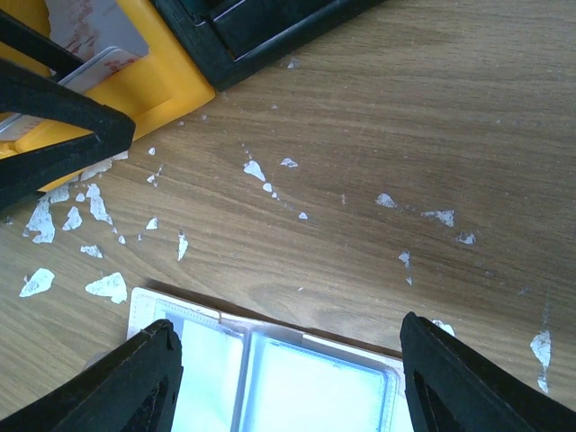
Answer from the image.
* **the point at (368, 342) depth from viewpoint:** 15.5cm
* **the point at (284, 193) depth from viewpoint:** 17.1cm
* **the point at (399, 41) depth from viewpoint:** 15.4cm
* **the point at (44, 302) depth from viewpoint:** 23.3cm
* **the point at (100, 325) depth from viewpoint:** 21.4cm
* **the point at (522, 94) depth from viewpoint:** 13.6cm
